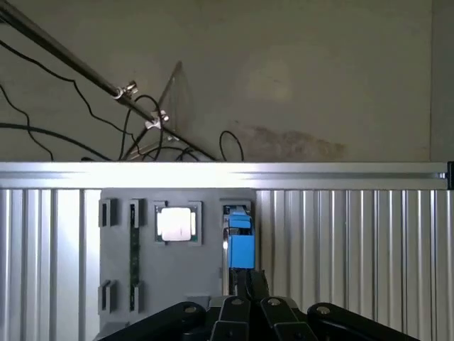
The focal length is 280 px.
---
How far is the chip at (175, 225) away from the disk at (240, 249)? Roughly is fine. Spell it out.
One hundred fifty-six millimetres
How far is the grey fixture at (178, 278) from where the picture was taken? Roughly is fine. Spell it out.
Three hundred sixty-nine millimetres
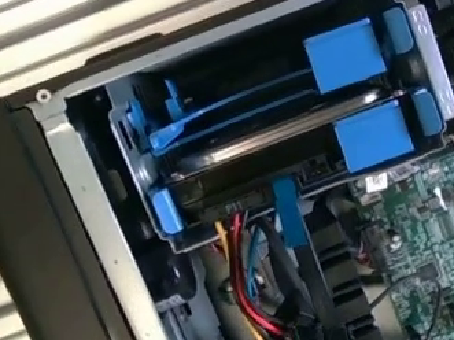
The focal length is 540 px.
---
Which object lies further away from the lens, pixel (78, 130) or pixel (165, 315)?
Pixel (165, 315)
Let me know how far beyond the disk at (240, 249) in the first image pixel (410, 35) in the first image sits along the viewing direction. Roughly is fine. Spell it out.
One thousand thirty-five millimetres
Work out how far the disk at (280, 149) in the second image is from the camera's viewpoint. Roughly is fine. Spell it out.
Two hundred nine millimetres
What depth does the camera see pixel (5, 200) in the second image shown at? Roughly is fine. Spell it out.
One hundred ninety-four millimetres
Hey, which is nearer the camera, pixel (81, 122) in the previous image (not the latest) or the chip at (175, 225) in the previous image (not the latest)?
The chip at (175, 225) in the previous image (not the latest)
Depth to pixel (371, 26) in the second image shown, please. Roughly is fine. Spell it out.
One hundred ninety-four millimetres
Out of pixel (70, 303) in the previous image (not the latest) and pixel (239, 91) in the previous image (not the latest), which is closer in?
Pixel (70, 303) in the previous image (not the latest)
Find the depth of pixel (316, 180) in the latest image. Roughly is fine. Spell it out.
Two hundred eleven millimetres
